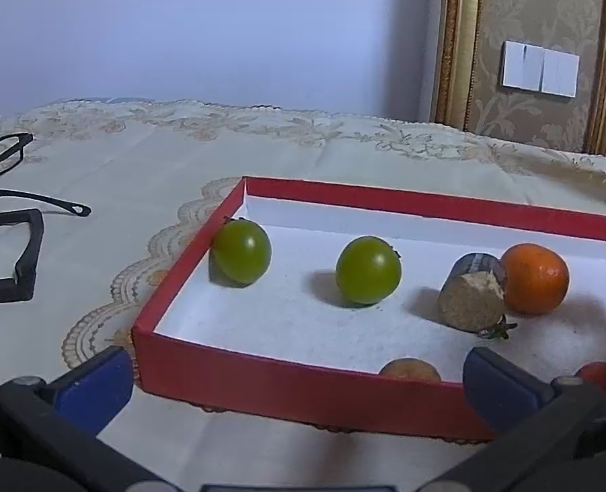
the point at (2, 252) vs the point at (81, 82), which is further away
the point at (81, 82)
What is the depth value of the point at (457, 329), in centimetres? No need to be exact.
roughly 25 centimeters
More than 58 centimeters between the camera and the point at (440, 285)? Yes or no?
no
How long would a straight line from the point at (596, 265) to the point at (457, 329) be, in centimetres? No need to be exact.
roughly 15 centimeters
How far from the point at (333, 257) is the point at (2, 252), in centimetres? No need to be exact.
roughly 22 centimeters
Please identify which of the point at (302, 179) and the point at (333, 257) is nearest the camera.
the point at (333, 257)
